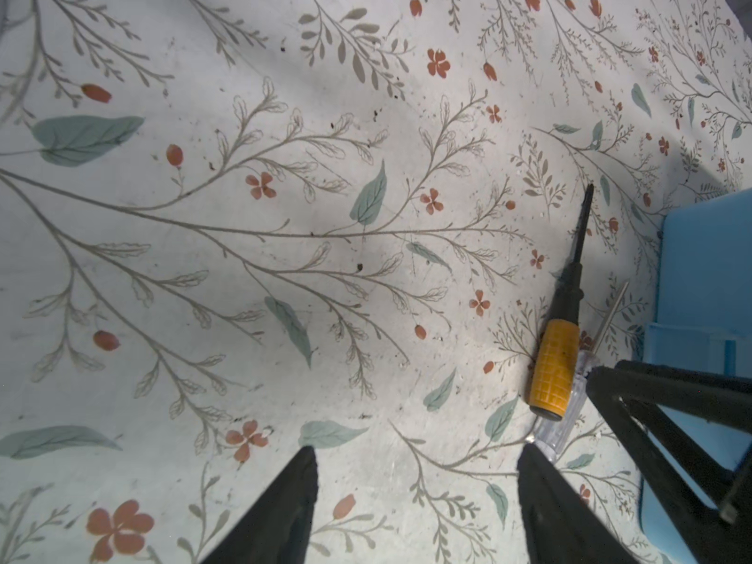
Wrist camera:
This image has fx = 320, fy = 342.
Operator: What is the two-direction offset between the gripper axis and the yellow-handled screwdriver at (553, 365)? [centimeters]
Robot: 8.3 centimeters to the right, 3.8 centimeters down
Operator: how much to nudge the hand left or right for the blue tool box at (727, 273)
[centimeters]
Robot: 22.1 centimeters to the right
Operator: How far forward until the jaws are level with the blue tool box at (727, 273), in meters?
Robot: approx. 0.138 meters
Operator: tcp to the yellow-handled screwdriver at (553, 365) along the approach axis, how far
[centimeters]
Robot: approx. 8.5 centimeters
